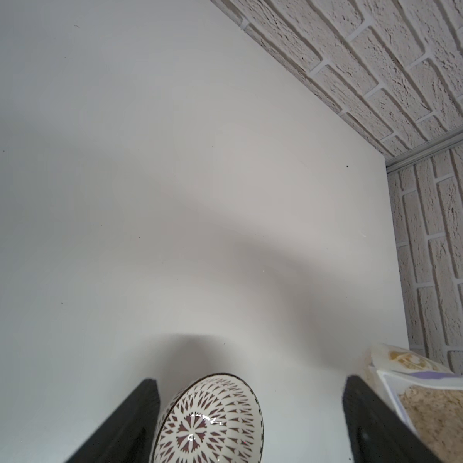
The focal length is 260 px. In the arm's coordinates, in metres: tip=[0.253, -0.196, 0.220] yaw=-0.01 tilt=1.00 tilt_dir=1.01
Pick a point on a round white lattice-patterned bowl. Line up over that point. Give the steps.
Round white lattice-patterned bowl: pixel (209, 430)
Going straight down, the gripper lands at: (118, 352)
Offset right in the picture ~ 0.094 m
Offset up in the picture ~ -0.071 m
Picture right, in the arm's axes = (cos(yaw), sin(yaw)) = (cos(-0.01), sin(-0.01)) = (1.000, -0.010)
Picture up, in the arm's axes = (-sin(yaw), cos(yaw)) = (0.010, 1.000)
Move = offset right * picture right + offset up * picture up = 0.094 * (1.000, -0.010) + (-0.071) * (0.010, 1.000) = (0.093, -0.072) m
New position = tip + move = (0.253, -0.196) + (0.093, -0.072) = (0.346, -0.268) m
Length of the move = sqrt(0.093**2 + (-0.072)**2) = 0.118 m
Already lined up (within 0.02 m)? 0.118 >= 0.02, so no
